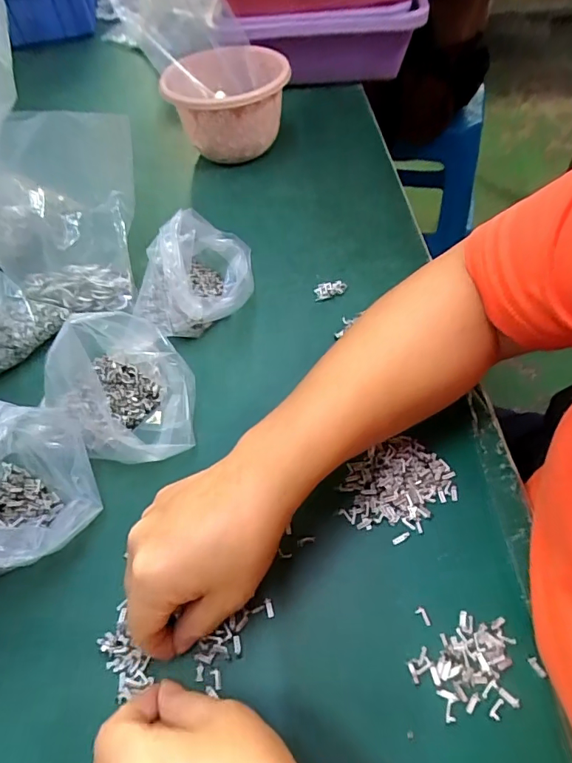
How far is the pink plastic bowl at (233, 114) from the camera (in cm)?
57.0
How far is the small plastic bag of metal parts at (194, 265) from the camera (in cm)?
40.8
